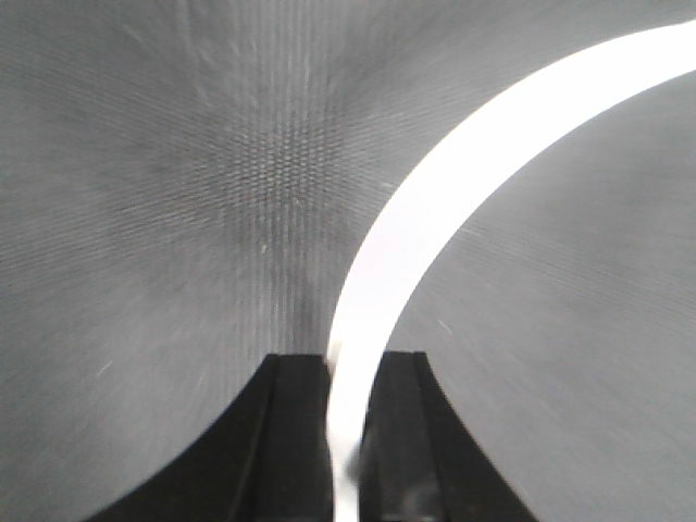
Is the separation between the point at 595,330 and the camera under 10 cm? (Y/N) N
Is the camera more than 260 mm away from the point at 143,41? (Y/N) N
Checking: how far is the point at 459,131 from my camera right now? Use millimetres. approximately 97 mm
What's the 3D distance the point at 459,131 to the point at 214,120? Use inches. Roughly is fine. approximately 4 in
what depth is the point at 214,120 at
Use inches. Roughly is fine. approximately 7 in
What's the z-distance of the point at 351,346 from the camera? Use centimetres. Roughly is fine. approximately 10 cm
